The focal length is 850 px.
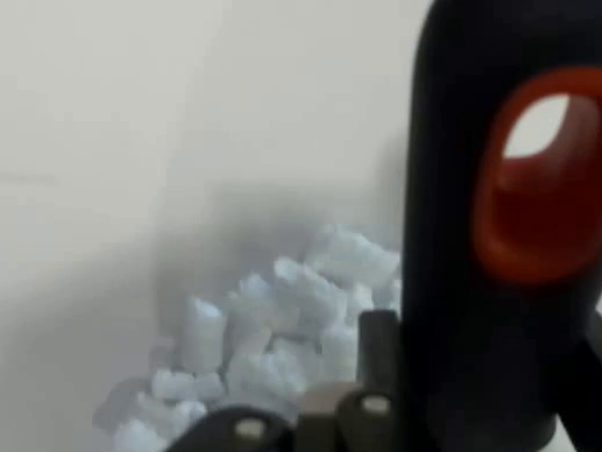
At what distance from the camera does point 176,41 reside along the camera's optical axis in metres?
0.298

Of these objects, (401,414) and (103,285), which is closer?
(401,414)

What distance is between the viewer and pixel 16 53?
29.7 centimetres

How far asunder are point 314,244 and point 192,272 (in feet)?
0.156

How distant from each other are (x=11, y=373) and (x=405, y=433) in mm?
250

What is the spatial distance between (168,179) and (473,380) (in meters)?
0.188

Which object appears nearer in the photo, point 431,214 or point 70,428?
point 431,214

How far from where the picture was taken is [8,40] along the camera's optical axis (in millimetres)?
295

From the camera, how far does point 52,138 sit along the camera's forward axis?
305 mm

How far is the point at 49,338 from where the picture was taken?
328mm

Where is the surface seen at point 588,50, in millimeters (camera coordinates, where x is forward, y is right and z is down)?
(103, 35, -21)

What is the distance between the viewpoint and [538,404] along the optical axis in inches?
6.01

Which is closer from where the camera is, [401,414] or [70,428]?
[401,414]

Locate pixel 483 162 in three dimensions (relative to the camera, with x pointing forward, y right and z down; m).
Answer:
(0.117, 0.025, -0.009)

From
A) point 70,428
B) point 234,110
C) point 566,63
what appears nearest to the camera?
point 566,63

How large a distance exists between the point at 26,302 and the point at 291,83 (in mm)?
129

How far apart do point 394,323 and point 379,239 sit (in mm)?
168

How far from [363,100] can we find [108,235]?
0.346 feet

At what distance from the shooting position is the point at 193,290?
0.325 m

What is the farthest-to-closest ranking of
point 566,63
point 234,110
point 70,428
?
point 70,428 → point 234,110 → point 566,63

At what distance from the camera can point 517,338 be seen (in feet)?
0.457

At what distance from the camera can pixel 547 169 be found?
0.128 meters

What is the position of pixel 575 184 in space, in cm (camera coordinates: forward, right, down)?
(12.4, 4.0, -0.6)
